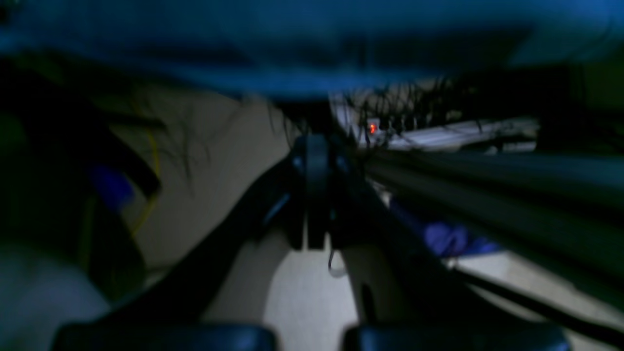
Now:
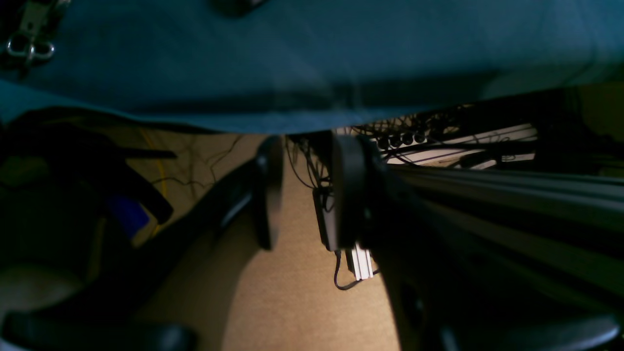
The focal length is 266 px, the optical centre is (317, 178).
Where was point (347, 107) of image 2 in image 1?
[358, 65]
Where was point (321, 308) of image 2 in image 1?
[315, 294]
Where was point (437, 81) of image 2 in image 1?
[462, 38]
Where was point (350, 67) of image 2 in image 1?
[364, 15]
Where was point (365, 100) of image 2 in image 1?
[379, 58]
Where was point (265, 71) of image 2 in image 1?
[265, 16]
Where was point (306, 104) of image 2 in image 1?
[312, 58]
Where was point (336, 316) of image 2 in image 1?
[329, 302]
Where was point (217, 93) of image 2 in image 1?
[208, 39]
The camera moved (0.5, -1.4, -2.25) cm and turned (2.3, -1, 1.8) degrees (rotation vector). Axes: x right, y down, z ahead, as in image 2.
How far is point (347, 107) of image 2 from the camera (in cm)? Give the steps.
In image 1: (358, 65)
Lens distortion: small
Without the rotation = (358, 65) rotated by (-2.3, 1, -1.8) degrees = (359, 76)
Parallax in y = 76 - 107 = -31 px
Pixels from centre = 76 - 178 = -102 px
Depth = (focal length * move down - pixels from centre * move ahead) / parallax = (266 * (-1.4) - (-102) * (-2.25)) / (-31) = (-372.4 - 229.5) / (-31) = -601.9 / (-31) = 19.4 cm
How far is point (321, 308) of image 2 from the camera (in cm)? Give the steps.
In image 1: (315, 294)
Lens distortion: small
Without the rotation = (315, 294) rotated by (-2.3, 1, -1.8) degrees = (324, 307)
Parallax in x = 324 - 321 = 3 px, too small to triangulate
Depth: about 97.1 cm
